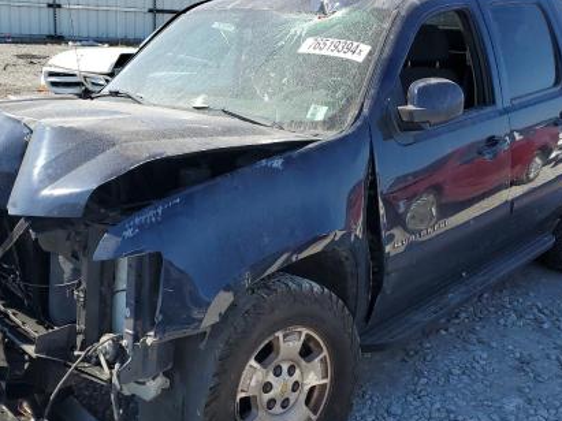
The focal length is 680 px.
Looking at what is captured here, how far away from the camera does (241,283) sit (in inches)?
93.8

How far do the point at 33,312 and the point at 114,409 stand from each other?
644 mm

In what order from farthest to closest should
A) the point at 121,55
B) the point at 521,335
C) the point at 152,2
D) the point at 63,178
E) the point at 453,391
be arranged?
1. the point at 152,2
2. the point at 121,55
3. the point at 521,335
4. the point at 453,391
5. the point at 63,178

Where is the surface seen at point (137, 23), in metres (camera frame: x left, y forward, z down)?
(4.89, 23.23, -6.33)

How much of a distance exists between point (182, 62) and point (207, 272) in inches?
75.7

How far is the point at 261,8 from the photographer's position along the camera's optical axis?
3.82m

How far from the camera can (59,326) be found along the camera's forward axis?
8.77 ft

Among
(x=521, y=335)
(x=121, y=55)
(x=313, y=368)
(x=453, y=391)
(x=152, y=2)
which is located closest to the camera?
(x=313, y=368)

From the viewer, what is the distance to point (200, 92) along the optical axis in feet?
11.6

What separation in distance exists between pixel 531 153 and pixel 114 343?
2923mm

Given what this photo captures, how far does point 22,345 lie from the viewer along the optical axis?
2546 mm

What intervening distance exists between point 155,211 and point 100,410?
119cm

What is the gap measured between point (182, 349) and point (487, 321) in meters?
2.83

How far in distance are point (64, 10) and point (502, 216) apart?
20.9 meters

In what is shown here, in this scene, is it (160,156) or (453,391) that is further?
(453,391)

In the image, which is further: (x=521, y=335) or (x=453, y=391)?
(x=521, y=335)

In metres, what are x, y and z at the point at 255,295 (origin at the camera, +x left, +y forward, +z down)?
(0.10, 2.52, 0.32)

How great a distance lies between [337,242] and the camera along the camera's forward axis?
2855 mm

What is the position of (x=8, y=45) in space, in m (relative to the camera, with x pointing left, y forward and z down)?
(8.18, 20.24, -4.96)

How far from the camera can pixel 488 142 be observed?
3796 millimetres

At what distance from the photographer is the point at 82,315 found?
246 cm

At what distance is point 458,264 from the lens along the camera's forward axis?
3.87 metres

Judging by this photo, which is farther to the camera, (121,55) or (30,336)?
(121,55)
